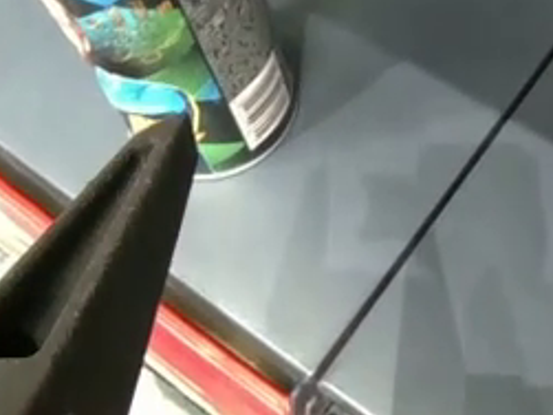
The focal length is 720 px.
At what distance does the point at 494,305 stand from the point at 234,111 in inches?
4.46

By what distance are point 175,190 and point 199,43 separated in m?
0.11

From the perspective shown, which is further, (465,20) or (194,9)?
(465,20)

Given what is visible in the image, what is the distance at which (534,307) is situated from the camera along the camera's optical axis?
0.807 feet

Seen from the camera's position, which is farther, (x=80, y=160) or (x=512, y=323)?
(x=80, y=160)

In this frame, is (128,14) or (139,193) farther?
(128,14)

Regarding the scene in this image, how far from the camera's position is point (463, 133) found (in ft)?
0.92

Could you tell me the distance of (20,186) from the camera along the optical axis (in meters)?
0.31

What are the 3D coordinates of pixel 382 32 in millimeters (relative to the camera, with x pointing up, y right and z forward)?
(76, 46, 307)

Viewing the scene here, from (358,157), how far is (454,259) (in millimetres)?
57

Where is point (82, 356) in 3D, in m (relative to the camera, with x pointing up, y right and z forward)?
(-0.016, -0.021, 0.087)

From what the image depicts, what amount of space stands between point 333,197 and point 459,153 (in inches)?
2.06

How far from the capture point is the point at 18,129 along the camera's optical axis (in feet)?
1.04

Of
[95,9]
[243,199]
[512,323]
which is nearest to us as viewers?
[95,9]

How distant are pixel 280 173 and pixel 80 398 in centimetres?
20.6

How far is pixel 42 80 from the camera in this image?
323 millimetres

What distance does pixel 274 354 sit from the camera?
26.0cm

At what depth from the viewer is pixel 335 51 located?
0.31 m

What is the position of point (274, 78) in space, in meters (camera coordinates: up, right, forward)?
(0.046, 0.000, 0.257)

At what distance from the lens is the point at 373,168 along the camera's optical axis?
281 millimetres

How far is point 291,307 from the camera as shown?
264mm

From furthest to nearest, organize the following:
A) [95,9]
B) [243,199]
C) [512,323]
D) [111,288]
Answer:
[243,199]
[512,323]
[95,9]
[111,288]

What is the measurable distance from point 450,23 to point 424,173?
75 mm
